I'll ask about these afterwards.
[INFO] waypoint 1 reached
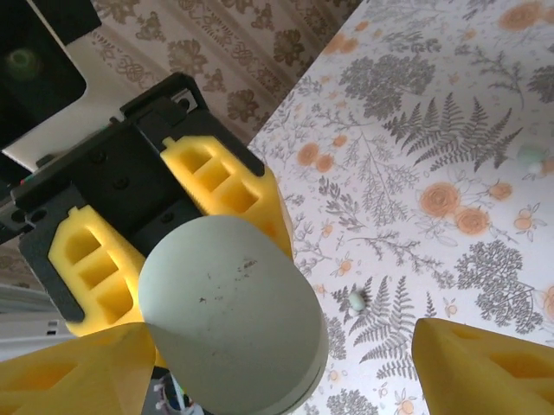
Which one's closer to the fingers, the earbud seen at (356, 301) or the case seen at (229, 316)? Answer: the case
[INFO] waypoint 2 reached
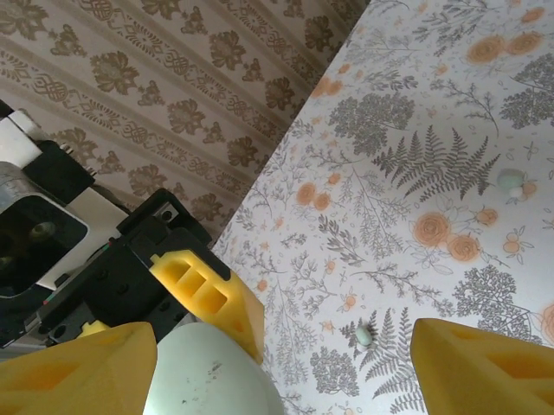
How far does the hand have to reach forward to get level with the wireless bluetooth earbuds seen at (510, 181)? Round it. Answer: 25 cm
